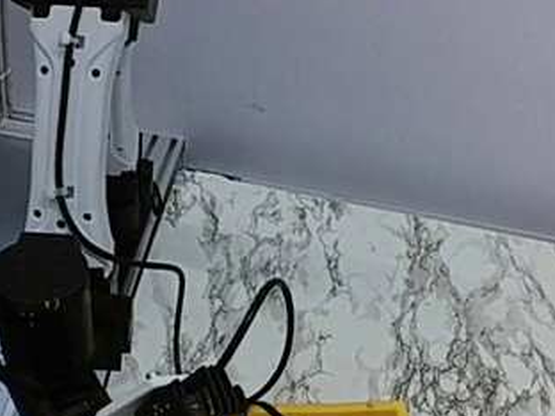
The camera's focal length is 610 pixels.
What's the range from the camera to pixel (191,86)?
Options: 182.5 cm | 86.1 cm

86.1 cm

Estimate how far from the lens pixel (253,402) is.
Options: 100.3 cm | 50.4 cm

50.4 cm

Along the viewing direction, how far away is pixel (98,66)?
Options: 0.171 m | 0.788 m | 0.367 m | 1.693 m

0.367 m

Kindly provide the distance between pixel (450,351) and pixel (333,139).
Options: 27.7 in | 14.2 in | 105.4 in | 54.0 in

14.2 in

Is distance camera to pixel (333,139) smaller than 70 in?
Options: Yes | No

Yes

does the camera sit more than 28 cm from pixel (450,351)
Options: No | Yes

Yes

